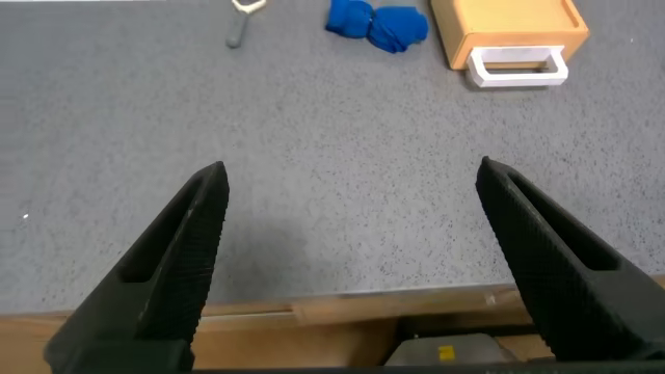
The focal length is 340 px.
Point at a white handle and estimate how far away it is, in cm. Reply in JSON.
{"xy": [541, 53], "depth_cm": 53.6}
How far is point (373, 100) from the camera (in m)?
0.539
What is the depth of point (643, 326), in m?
0.062
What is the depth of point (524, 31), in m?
0.504
